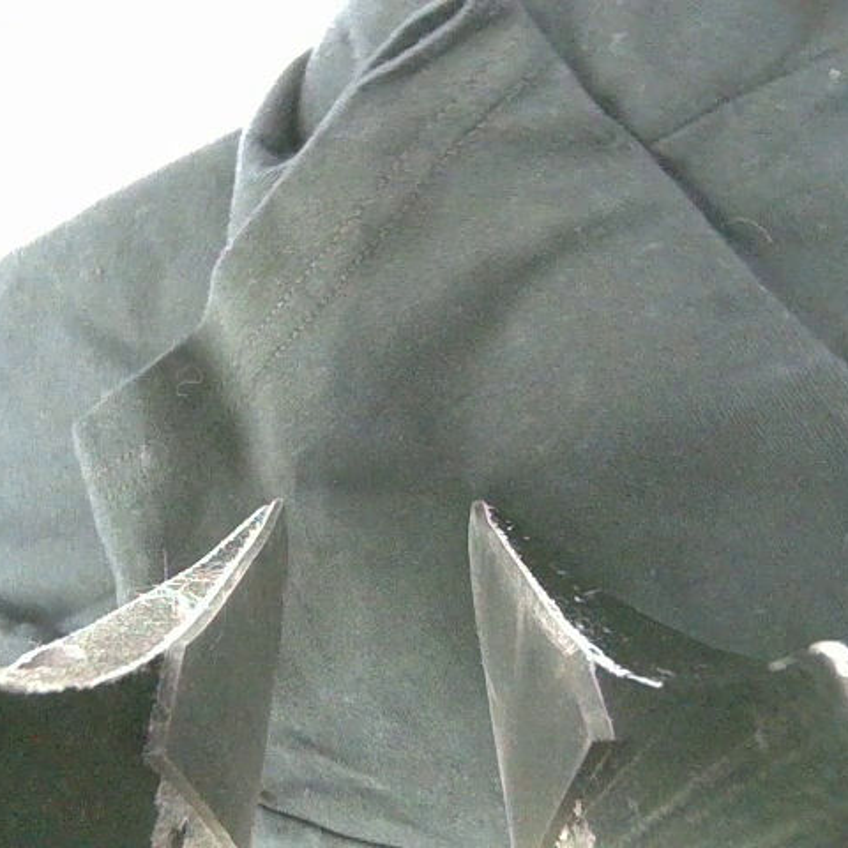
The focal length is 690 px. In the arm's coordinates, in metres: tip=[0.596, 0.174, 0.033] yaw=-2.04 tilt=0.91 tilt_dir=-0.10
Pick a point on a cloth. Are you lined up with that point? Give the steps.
Cloth: at (573, 264)
Where the gripper would land if lowered vertically: (394, 515)
Offset right in the image ≈ 0.039 m
Offset up in the image ≈ 0.054 m
Image right, in the arm's axes = (cos(yaw), sin(yaw)) = (cos(-2.04), sin(-2.04)) = (-0.452, -0.892)
Image up, in the arm's axes = (-sin(yaw), cos(yaw)) = (0.892, -0.452)
Move = offset right × image right + offset up × image up = 0.039 × (-0.452, -0.892) + 0.054 × (0.892, -0.452) = (0.031, -0.059) m
Target = tip + move = (0.596, 0.174) + (0.031, -0.059) = (0.627, 0.115) m
Distance to move = √(0.031² + (-0.059)²) = 0.067 m
Lined up (within 0.02 m)? 0.067 ≥ 0.02, so no
